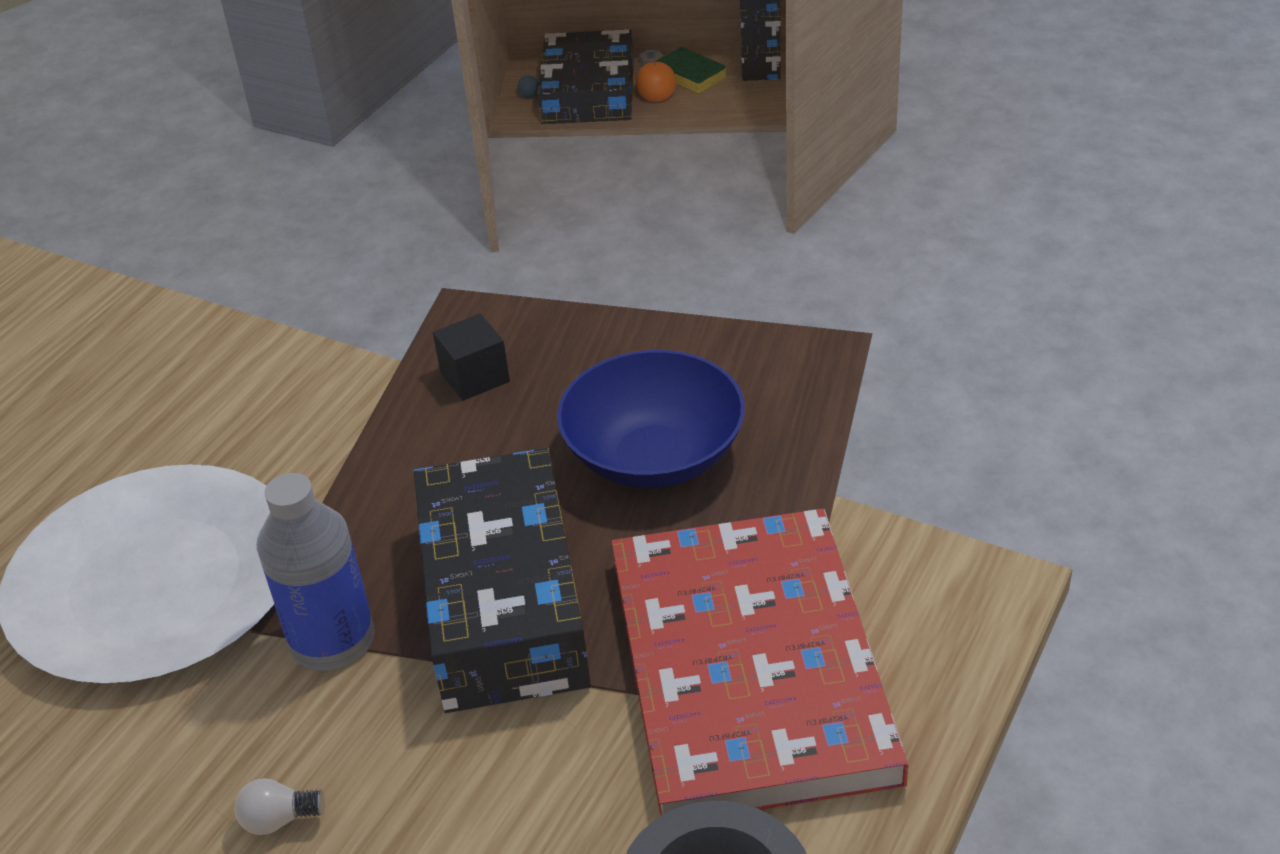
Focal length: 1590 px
Prompt: How far off is the box at pixel (x=498, y=582) from whoever took this picture? Give it in inches. A rough figure will do.
Response: 42 in.

Prompt: How far off is the spot at (x=291, y=724) from whoever took this picture? Give it in inches. A rough figure will do.
Response: 42 in.

Prompt: How far off is the book at pixel (x=754, y=666) from whoever took this picture? Give it in inches. A rough figure will do.
Response: 41 in.

